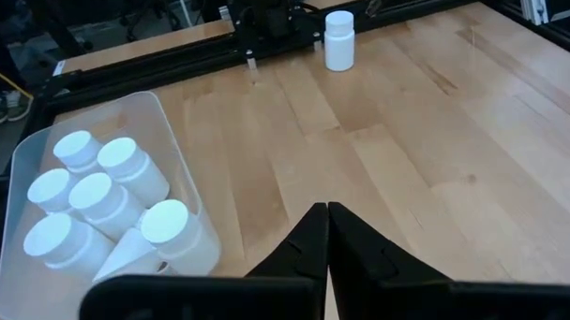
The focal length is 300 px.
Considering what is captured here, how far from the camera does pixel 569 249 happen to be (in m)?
0.237

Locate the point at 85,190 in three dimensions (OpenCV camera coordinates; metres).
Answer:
(-0.167, 0.026, 0.255)

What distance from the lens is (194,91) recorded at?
45.3 cm

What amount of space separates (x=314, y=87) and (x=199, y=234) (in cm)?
26.6

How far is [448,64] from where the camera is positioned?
41.2 centimetres

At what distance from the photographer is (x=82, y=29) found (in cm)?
251.8

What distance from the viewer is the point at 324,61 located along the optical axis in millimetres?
453

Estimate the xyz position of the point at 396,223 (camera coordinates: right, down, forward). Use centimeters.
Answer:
(10.1, 5.8, 27.4)

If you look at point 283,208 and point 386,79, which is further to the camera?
point 386,79

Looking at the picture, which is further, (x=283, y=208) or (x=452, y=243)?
(x=283, y=208)

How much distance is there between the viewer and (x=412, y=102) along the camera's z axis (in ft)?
1.222

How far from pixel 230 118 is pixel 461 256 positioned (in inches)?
11.82

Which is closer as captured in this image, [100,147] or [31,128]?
[100,147]

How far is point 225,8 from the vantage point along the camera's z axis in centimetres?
58.1

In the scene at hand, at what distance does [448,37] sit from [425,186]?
28.4cm

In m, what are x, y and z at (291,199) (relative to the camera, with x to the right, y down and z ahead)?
(0.006, 0.040, 0.307)

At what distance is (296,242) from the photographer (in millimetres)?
73

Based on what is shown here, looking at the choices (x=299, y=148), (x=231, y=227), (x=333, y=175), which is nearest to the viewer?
(x=231, y=227)

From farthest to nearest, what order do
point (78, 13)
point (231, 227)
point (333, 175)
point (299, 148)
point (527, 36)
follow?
point (78, 13), point (527, 36), point (299, 148), point (333, 175), point (231, 227)

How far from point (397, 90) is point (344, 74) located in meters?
0.078

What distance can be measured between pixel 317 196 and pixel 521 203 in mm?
185

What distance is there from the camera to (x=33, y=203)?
0.933 feet

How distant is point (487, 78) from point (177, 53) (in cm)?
45.2
